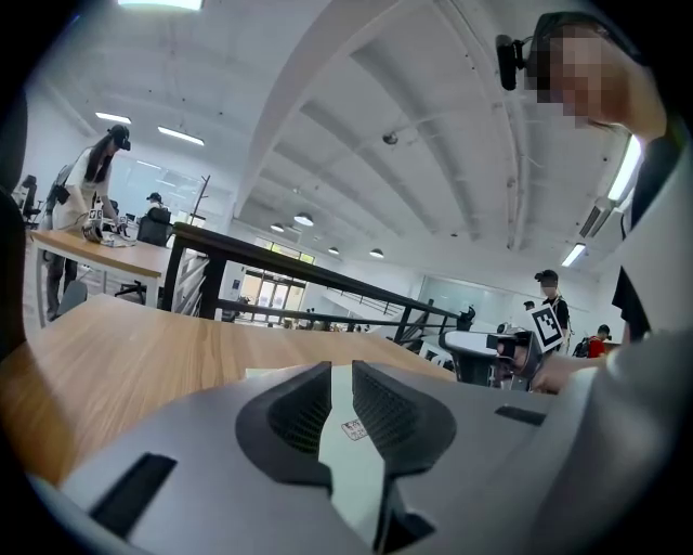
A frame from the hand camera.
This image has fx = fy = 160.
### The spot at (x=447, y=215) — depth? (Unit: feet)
roughly 14.0 feet

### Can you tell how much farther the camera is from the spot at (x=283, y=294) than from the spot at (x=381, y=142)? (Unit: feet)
roughly 19.2 feet

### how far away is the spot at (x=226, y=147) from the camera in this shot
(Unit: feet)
roughly 9.8 feet

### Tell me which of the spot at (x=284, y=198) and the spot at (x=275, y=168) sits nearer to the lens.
the spot at (x=275, y=168)

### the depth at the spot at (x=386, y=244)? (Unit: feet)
roughly 23.2 feet

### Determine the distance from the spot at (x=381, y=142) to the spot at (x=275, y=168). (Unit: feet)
roughly 10.4 feet

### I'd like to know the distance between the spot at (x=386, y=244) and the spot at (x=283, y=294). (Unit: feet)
roughly 19.1 feet

